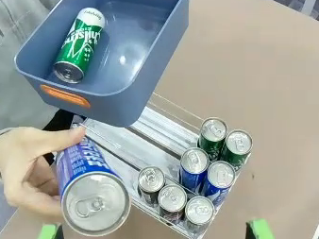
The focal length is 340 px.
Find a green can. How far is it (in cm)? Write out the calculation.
Position in the image: (80, 45)
Edges: (65, 38), (94, 51)
Span in the image = sqrt((94 - 65)^2 + (51 - 38)^2) = 32 px
Real span ≈ 5.5 cm
Depth = focal length * real span / span in the image = 340 * 5.5 / 32 = 58.4 cm
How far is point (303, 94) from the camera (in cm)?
83.5
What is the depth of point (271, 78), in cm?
85.9
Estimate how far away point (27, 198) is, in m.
0.371
